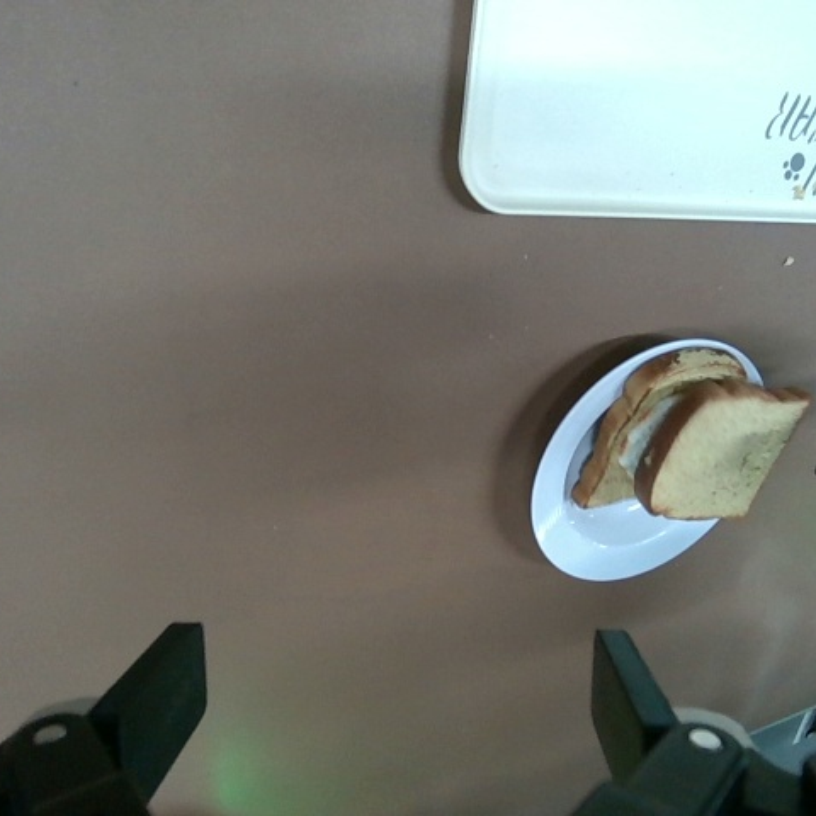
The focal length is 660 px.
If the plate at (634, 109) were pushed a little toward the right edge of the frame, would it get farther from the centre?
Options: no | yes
yes
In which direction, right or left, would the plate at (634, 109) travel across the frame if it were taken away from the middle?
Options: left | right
right
